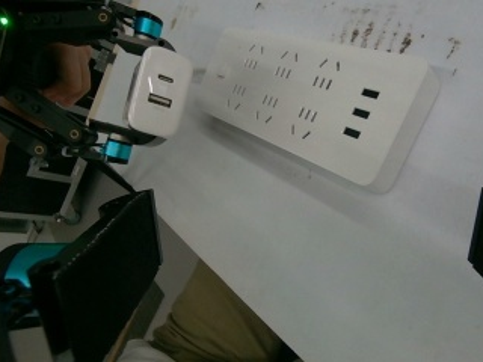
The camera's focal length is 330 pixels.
Range to the white power strip at (x=331, y=100), in mm? Number only.
=> 231
What gripper opening do I need for the white power strip at (x=331, y=100), in mm? Number only.
=> 83
